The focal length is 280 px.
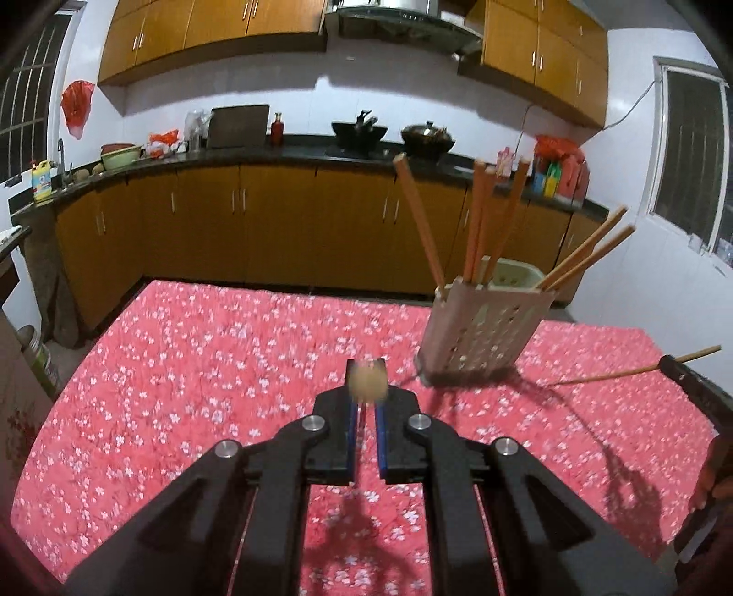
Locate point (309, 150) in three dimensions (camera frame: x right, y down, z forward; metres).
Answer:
(-0.317, -0.837, 1.405)

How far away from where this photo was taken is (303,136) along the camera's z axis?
156.8cm

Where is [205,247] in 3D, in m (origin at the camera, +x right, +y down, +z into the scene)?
(-0.884, -0.284, 1.362)

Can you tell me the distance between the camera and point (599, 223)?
1.422 metres

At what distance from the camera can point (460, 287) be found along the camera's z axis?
0.244 metres

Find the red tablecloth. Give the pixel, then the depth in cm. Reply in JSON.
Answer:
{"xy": [192, 348], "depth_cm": 31.0}

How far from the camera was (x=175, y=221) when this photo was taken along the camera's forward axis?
1.253 m

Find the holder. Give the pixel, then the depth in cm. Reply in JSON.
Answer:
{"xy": [481, 334], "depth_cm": 28.0}

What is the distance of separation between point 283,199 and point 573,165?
1.888 m

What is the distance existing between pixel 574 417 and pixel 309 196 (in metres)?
1.317

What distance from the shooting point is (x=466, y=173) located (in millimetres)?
1342

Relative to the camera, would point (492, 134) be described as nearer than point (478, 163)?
No

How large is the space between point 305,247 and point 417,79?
52.86 inches

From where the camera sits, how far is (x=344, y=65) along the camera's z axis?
1.339m

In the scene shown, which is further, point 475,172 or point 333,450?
point 475,172

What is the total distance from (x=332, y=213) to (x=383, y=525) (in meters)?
1.320

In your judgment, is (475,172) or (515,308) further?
(515,308)

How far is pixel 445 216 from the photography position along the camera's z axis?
1382 millimetres

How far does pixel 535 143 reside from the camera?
163.9 cm
